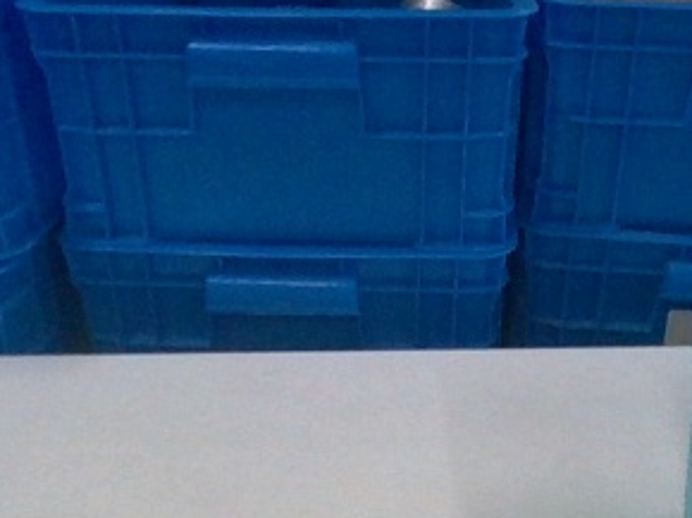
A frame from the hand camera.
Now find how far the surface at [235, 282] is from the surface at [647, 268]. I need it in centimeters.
29 centimeters

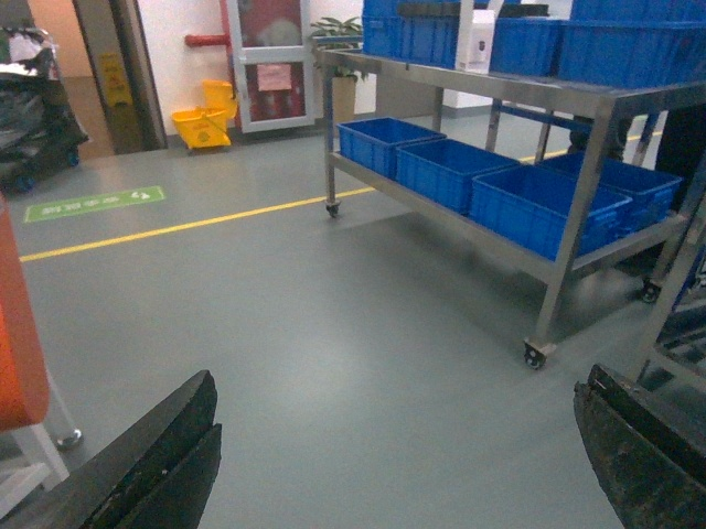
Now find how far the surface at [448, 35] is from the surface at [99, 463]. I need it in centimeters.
186 centimeters

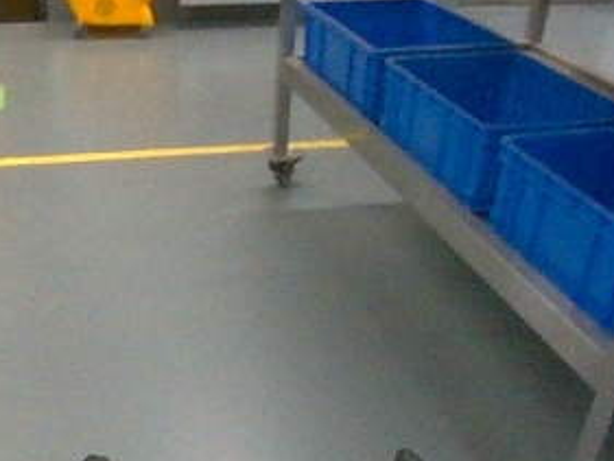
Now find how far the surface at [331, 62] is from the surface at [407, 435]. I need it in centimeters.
98 centimeters

